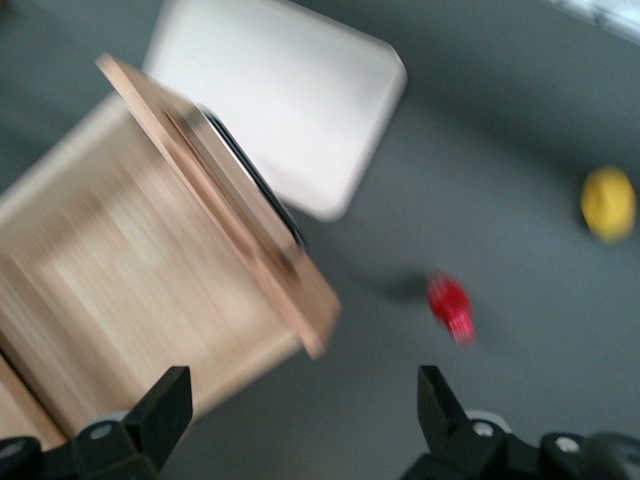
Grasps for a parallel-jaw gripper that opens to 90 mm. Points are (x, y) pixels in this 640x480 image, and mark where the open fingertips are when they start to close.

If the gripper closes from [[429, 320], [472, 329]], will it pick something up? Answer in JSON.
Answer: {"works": true}

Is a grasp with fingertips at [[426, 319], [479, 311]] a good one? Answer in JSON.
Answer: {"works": true}

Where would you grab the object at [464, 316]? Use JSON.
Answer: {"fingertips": [[420, 302], [486, 315]]}

